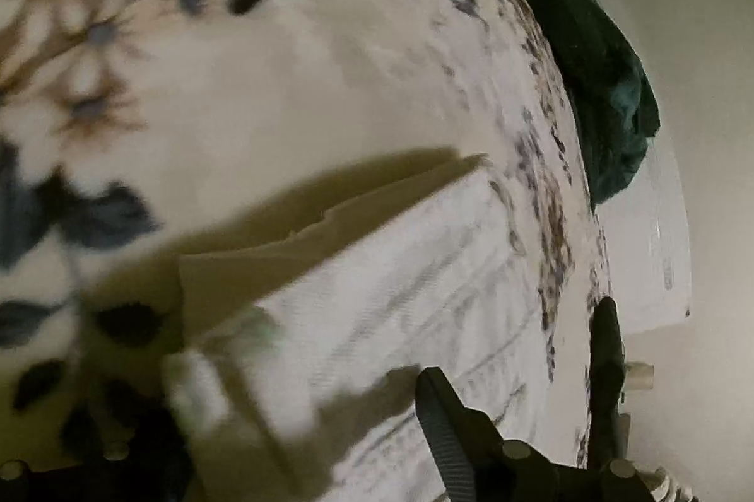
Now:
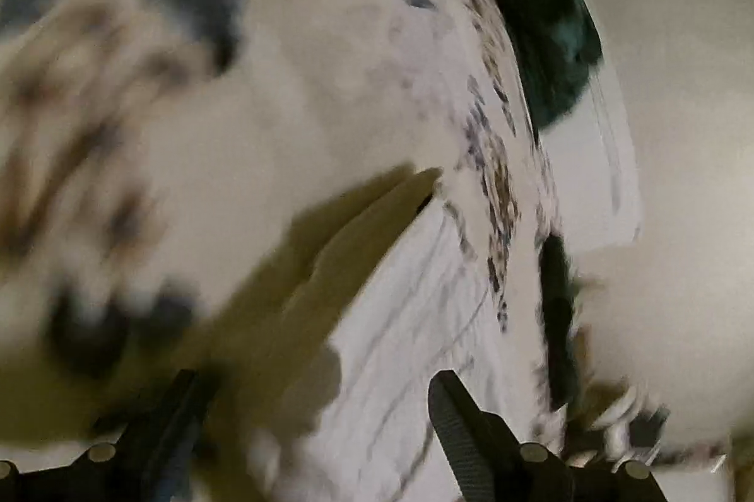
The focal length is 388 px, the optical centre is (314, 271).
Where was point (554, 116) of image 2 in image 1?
[610, 189]
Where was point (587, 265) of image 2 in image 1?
[632, 350]
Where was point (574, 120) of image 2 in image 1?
[629, 195]
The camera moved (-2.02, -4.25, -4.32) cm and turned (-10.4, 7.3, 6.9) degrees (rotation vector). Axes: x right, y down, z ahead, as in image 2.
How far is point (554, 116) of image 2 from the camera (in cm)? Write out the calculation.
In image 1: (610, 189)
Lens distortion: too large to triangulate
Depth ≈ 127.3 cm
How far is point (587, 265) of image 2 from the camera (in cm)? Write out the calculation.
In image 1: (632, 350)
Lens distortion: too large to triangulate
Depth ≈ 183.0 cm
